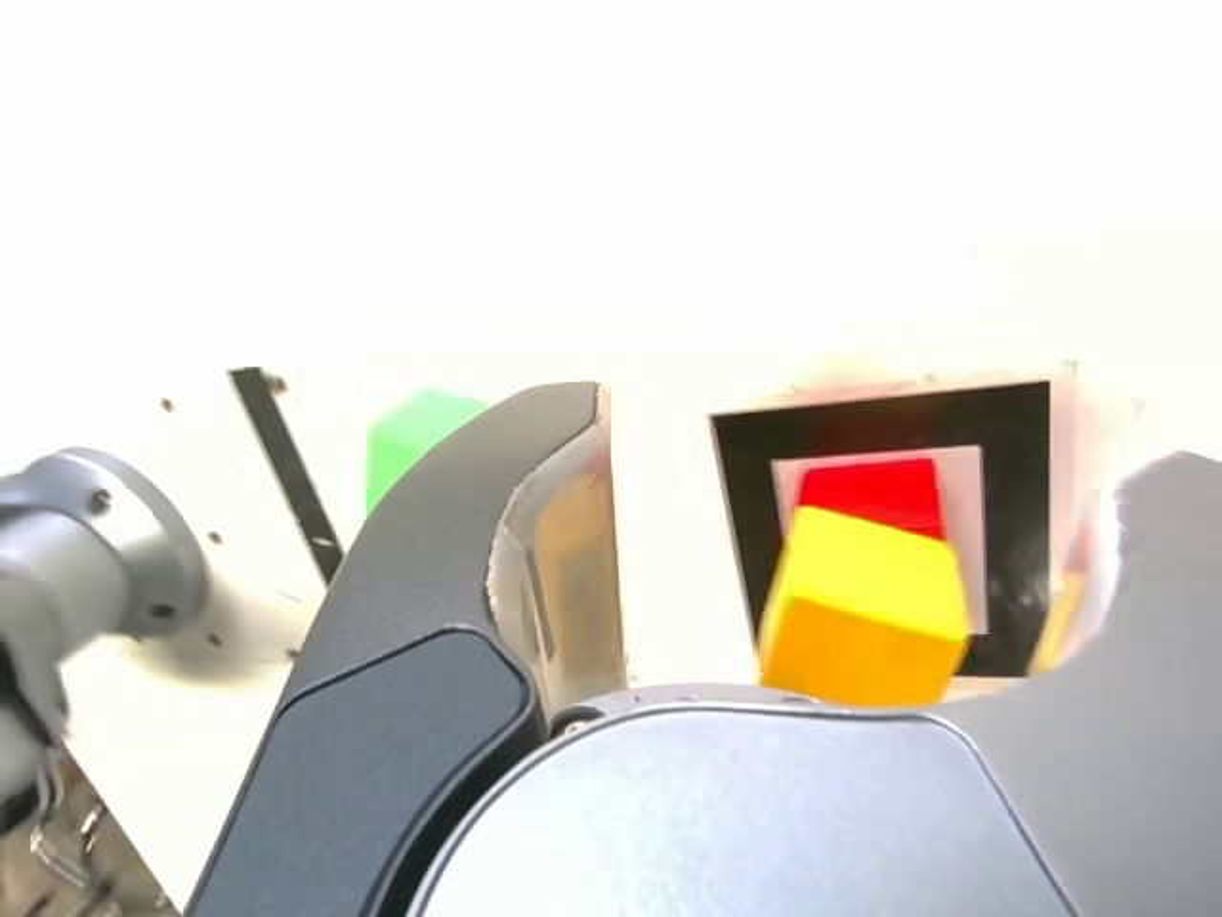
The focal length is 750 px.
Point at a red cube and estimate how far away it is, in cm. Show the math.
Location: (873, 491)
Opposite edges: (805, 468), (939, 498)
Apparent size = √((939 - 805)² + (498 - 468)²) = 137 px
Real size ≈ 4.2 cm
Depth = focal length · real size / apparent size = 750 · 4.2 / 137 = 23.0 cm
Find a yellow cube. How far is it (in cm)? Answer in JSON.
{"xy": [863, 608], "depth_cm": 16.3}
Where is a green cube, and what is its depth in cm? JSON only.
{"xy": [411, 438], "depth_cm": 23.8}
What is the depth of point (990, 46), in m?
0.18
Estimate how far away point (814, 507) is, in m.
0.22
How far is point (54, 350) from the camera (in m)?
0.32
